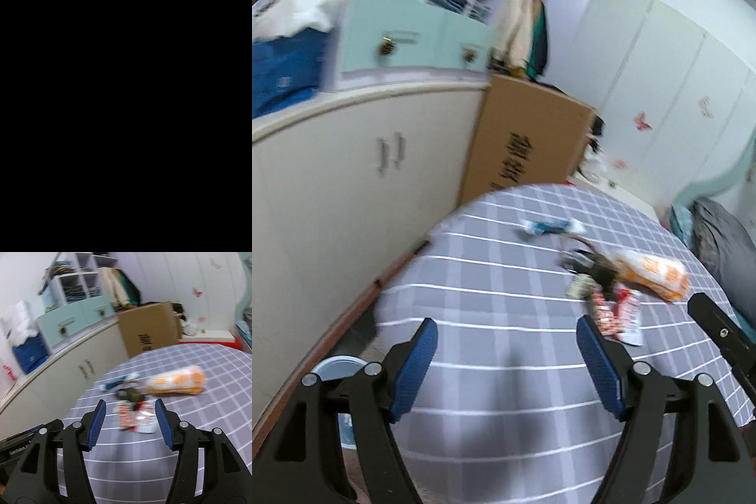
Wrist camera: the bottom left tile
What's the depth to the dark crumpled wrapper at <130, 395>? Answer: I'd estimate 234mm.
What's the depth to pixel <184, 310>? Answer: I'd estimate 1195mm.
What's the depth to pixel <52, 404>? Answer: I'd estimate 621mm.
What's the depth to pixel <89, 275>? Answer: I'd estimate 815mm.
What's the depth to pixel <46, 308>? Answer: I'd estimate 754mm.
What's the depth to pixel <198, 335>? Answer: I'd estimate 1117mm.
